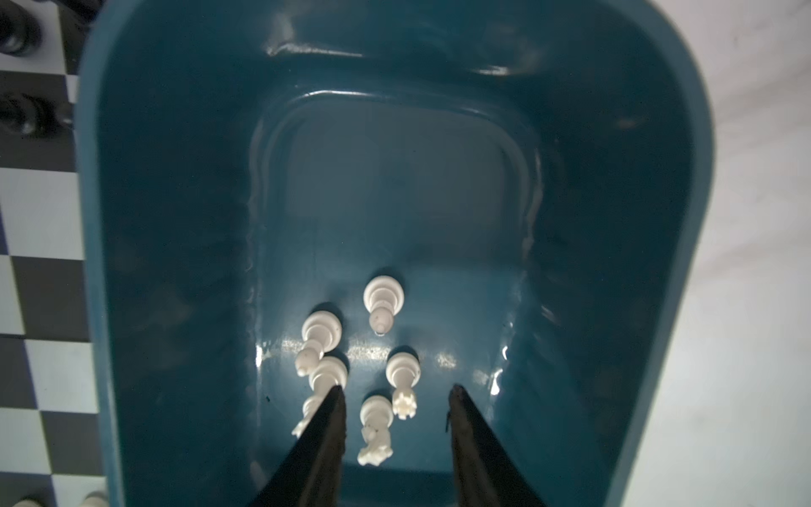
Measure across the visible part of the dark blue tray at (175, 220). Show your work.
True span ≈ 16.4 cm
Edge pixels: (85, 253), (693, 253)
Span in pixels = 693 − 85 = 608 px
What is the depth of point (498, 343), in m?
0.149
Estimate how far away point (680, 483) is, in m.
0.169
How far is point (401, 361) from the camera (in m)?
0.146
